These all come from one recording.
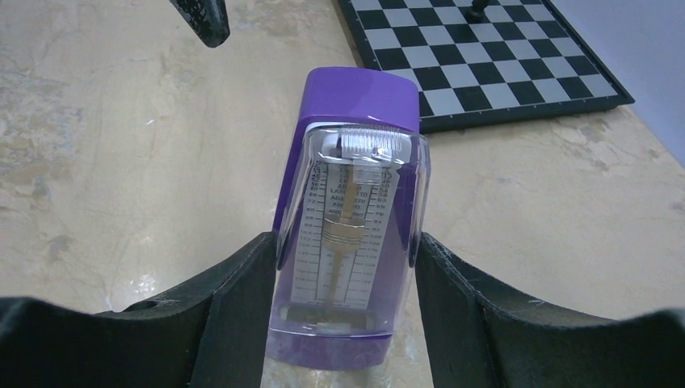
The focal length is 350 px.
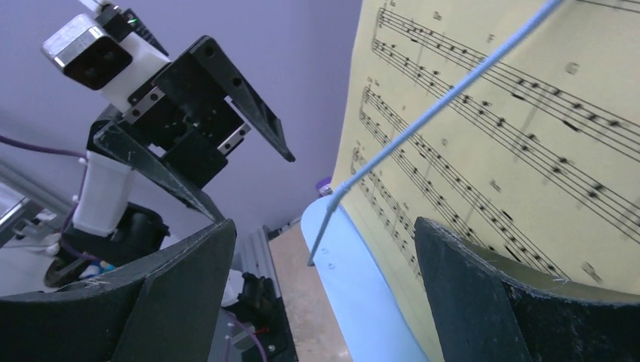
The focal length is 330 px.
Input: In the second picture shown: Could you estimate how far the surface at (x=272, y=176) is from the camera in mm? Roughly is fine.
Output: The surface at (x=272, y=176) sits about 921 mm away.
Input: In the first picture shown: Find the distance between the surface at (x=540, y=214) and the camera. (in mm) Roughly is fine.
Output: Around 345 mm.
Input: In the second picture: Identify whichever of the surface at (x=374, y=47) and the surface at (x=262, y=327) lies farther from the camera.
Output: That would be the surface at (x=262, y=327).
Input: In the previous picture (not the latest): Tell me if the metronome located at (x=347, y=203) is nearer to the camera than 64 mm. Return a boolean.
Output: False
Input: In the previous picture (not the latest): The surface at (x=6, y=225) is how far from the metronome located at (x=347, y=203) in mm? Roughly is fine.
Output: About 312 mm.
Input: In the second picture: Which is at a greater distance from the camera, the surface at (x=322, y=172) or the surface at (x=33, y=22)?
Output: The surface at (x=322, y=172), I'd say.
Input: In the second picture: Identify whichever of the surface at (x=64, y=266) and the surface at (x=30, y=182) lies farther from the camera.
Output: The surface at (x=64, y=266).
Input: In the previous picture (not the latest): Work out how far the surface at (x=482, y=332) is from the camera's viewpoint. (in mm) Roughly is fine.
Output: Close to 70 mm.
